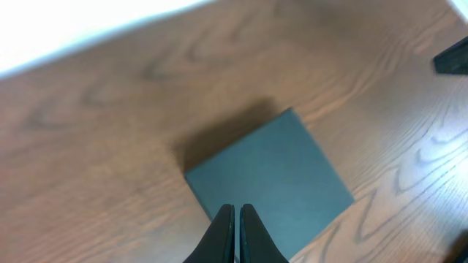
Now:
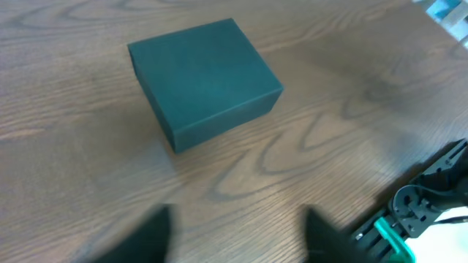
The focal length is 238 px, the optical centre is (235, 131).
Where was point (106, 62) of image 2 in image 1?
[148, 164]
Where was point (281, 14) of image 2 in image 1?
[327, 60]
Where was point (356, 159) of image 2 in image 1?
[409, 241]
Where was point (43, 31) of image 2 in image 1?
[67, 131]
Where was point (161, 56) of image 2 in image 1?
[226, 186]
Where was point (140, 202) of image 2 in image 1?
out of view
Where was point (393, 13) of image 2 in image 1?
[443, 37]
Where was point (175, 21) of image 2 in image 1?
[213, 90]
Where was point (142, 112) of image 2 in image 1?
[200, 225]
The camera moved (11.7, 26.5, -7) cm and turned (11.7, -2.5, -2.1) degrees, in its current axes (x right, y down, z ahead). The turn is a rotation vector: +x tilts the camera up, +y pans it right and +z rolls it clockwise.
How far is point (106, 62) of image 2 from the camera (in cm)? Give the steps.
Match in image 1: (148, 164)
Lens distortion: small
Corrected for the turn = (148, 164) rotated by (-11.7, 2.5, 2.1) degrees = (154, 212)
Disparity in y = 212 − 62 = 150 px
Pixels from centre = 212 − 131 = 81 px
Depth = (focal length × move down − pixels from centre × move ahead) / disparity = (238 × 26.5 − 81 × (-7)) / 150 = (6307 − (-567)) / 150 = 6874 / 150 = 45.8 cm
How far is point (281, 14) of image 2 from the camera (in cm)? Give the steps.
Match in image 1: (327, 60)
Lens distortion: small
Corrected for the turn = (327, 60) rotated by (-11.7, 2.5, 2.1) degrees = (337, 113)
Disparity in y = 113 − 14 = 99 px
Pixels from centre = 113 − 131 = -18 px
Depth = (focal length × move down − pixels from centre × move ahead) / disparity = (238 × 26.5 − (-18) × (-7)) / 99 = (6307 − 126) / 99 = 6181 / 99 = 62.4 cm
